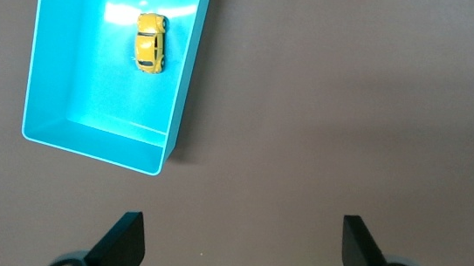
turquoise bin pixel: column 49, row 58
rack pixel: No rack in this image
